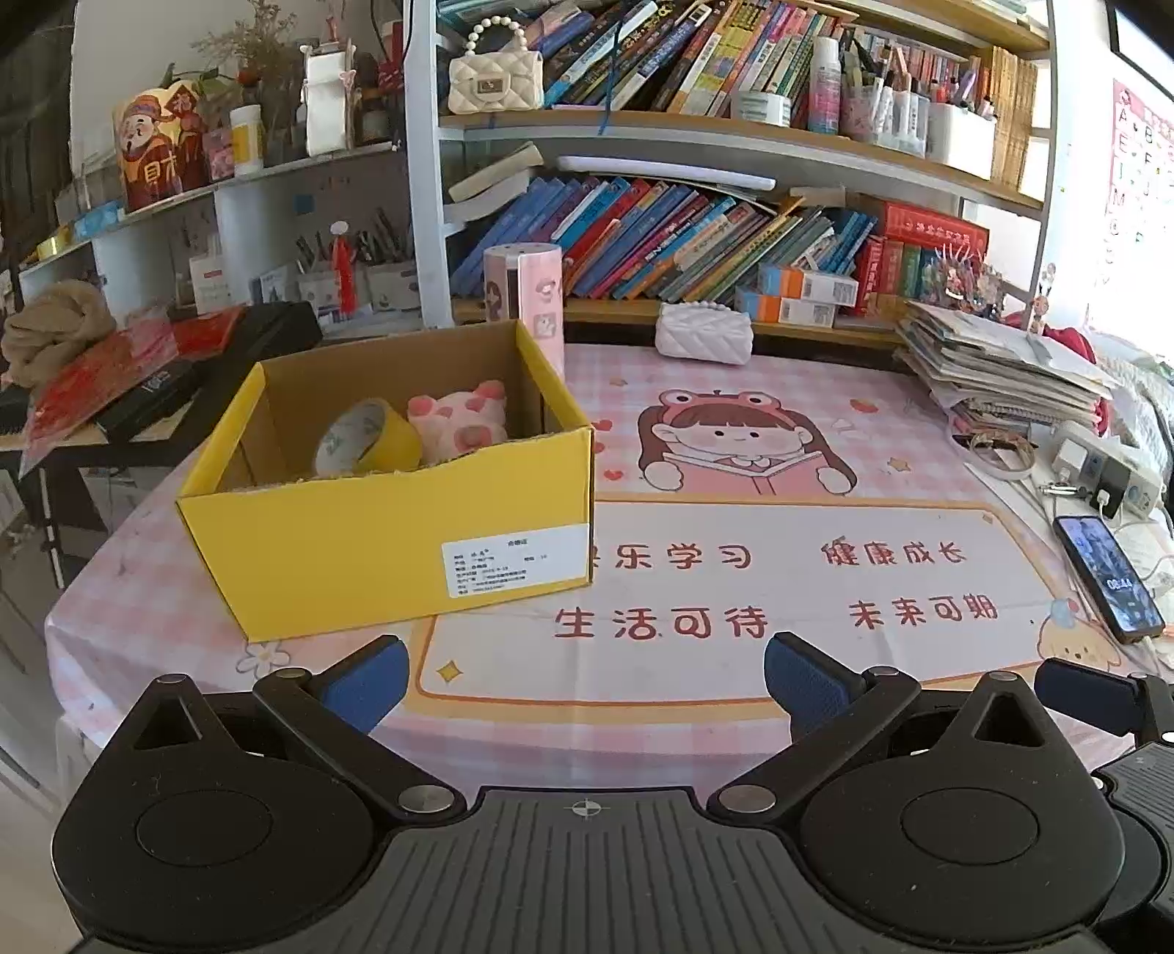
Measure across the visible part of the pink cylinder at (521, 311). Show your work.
Actual span ≈ 8.1 cm
Opposite edges: (485, 313), (562, 310)
Apparent span = √((562 − 485)² + (313 − 310)²) = 77 px
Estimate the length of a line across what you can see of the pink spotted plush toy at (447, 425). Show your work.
Actual span ≈ 7.3 cm
Opposite edges: (416, 432), (505, 413)
Apparent span = √((505 − 416)² + (432 − 413)²) = 91 px
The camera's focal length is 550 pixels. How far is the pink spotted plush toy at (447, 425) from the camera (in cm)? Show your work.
Distance from the camera = focal length × actual span ÷ apparent span = 550 × 7.3 ÷ 91 = 44.1 cm
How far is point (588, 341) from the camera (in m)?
0.776
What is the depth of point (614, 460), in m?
0.494
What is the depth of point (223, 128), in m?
0.609
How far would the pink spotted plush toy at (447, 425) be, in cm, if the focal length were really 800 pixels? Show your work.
Distance from the camera = focal length × actual span ÷ apparent span = 800 × 7.3 ÷ 91 = 64.2 cm
